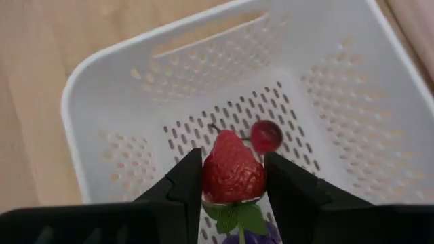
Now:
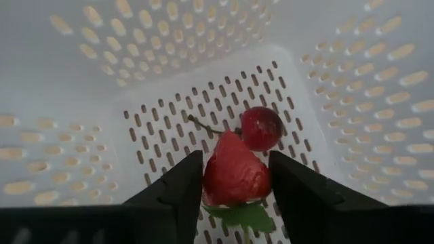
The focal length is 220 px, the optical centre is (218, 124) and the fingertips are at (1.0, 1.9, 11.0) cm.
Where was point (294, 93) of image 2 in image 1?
[296, 106]
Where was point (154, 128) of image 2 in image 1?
[187, 139]
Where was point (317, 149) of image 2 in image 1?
[316, 151]
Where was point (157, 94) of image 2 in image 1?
[187, 112]
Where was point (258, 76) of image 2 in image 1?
[266, 95]
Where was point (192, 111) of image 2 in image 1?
[215, 124]
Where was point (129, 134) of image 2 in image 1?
[168, 144]
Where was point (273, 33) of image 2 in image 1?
[275, 60]
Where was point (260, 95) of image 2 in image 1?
[268, 109]
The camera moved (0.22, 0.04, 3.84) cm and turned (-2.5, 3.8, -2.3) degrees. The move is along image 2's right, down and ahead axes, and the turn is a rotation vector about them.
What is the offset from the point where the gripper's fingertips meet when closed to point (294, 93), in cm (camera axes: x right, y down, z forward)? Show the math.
In image 1: (296, 106)
Lens distortion: small
Without the rotation = (296, 106) rotated by (2.5, -3.8, 2.3) degrees = (281, 100)
Disparity in x = 281 - 294 = -13 px
Pixels from centre = 281 - 218 = 63 px
Depth = (focal length · move right - pixels from centre · move ahead) / disparity = (220 · 0.22 - 63 · 3.84) / (-13) = (48.4 - 241.92) / (-13) = -193.52 / (-13) = 14.9 cm
Right of the camera = (x - centre x) · depth / focal length = (294 - 218) · 14.9 / 220 = 5.1 cm
Down from the camera = (y - centre y) · depth / focal length = (93 - 124) · 14.9 / 220 = -2.1 cm
From the fingertips = (right, down, depth) - fingertips = (5.1, -2.1, 14.9) - (1.0, 1.9, 11.0) = (4.1, -4.0, 3.9) cm
Between the fingers? no
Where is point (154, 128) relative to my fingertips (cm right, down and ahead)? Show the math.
In image 1: (187, 139)
Lens distortion: small
Without the rotation = (187, 139) rotated by (2.5, -3.8, 2.3) degrees = (172, 128)
Disparity in x = 172 - 154 = 18 px
Pixels from centre = 172 - 218 = -46 px
Depth = (focal length · move right - pixels from centre · move ahead) / disparity = (220 · 0.22 - (-46) · 3.84) / 18 = (48.4 - (-176.64)) / 18 = 225.04 / 18 = 12.5 cm
Right of the camera = (x - centre x) · depth / focal length = (154 - 218) · 12.5 / 220 = -3.6 cm
Down from the camera = (y - centre y) · depth / focal length = (128 - 124) · 12.5 / 220 = 0.2 cm
From the fingertips = (right, down, depth) - fingertips = (-3.6, 0.2, 12.5) - (1.0, 1.9, 11.0) = (-4.6, -1.7, 1.5) cm
Between the fingers? no
